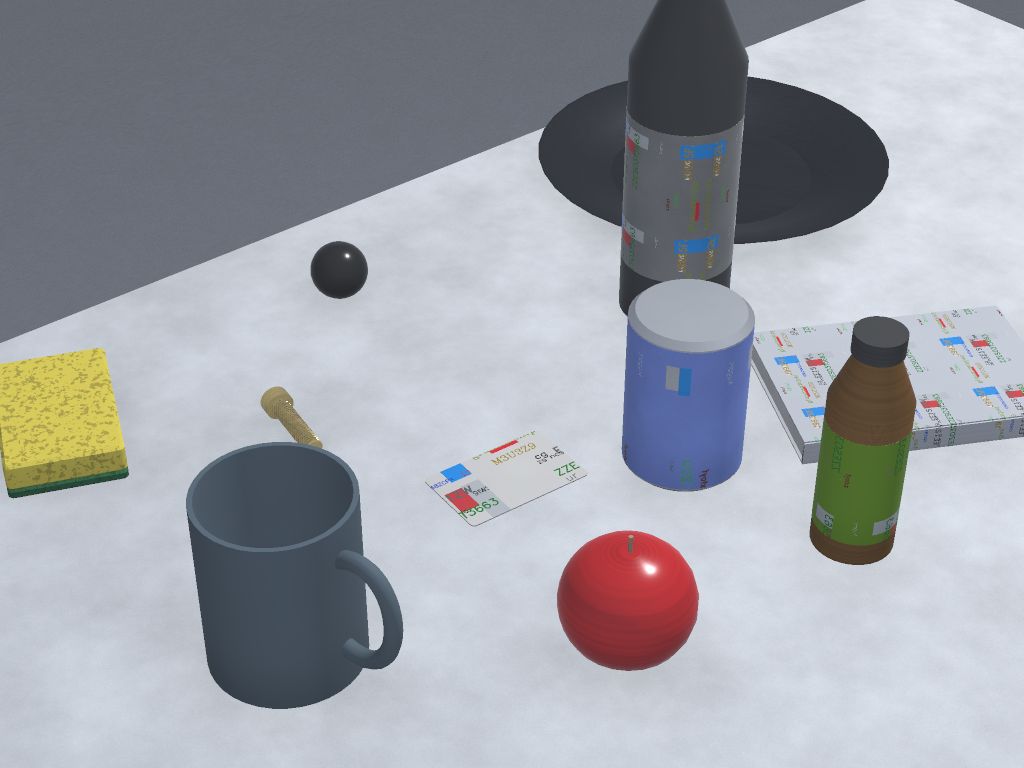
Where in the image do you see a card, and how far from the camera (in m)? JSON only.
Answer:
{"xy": [505, 478], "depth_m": 1.112}

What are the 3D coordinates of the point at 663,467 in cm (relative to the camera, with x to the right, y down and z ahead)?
(9.0, 5.0, 109.1)

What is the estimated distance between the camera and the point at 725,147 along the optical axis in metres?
1.165

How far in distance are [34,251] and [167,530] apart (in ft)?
5.955

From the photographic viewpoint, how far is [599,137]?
4.726ft

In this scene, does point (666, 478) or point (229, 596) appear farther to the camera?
point (666, 478)

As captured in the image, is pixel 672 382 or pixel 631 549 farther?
pixel 672 382

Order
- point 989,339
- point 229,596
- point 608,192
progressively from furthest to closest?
point 608,192 → point 989,339 → point 229,596

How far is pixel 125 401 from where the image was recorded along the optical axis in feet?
3.860

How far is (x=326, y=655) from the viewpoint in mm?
947

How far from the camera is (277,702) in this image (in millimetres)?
956

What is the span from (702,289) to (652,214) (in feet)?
0.407

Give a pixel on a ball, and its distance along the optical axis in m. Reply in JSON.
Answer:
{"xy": [339, 270], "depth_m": 1.246}

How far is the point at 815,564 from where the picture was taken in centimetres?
105.0

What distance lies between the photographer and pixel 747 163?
55.86 inches

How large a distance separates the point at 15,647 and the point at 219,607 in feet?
0.466

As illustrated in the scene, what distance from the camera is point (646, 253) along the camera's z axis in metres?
1.211

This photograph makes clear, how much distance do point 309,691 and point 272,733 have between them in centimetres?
2.9

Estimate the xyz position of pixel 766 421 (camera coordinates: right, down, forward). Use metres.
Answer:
(0.161, 0.024, 1.160)
